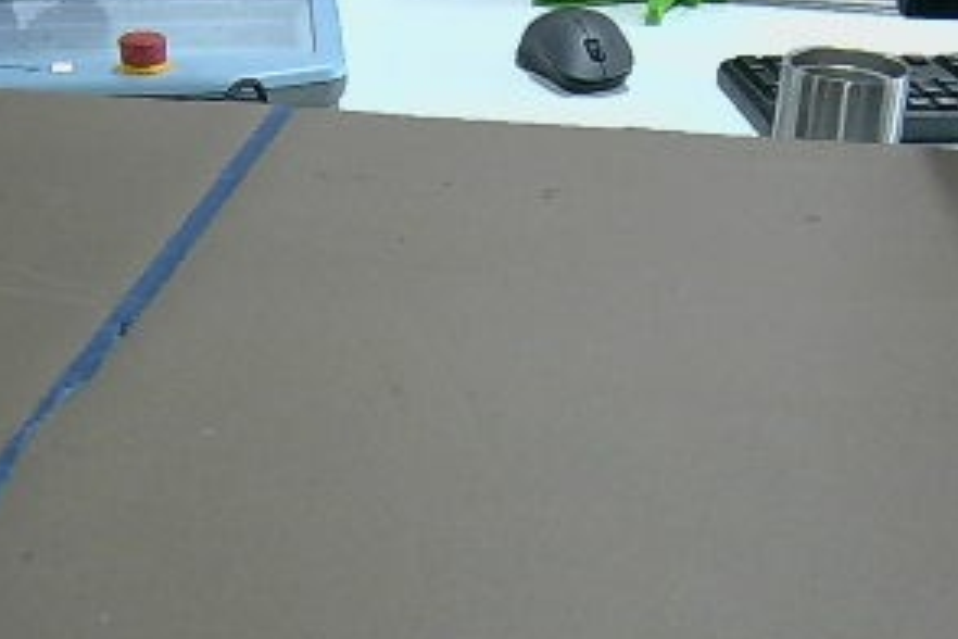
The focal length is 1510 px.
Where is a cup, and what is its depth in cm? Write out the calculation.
Position in the image: (839, 92)
Endpoints: (781, 91), (905, 99)
Size in pixels = sqrt((905 - 781)^2 + (99 - 91)^2) = 124 px
Physical size: about 5.4 cm
Distance from the camera = focal length * physical size / size in pixels = 1510 * 5.4 / 124 = 65.8 cm
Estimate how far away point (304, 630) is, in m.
0.344
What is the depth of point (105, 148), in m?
0.612
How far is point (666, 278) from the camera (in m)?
0.519
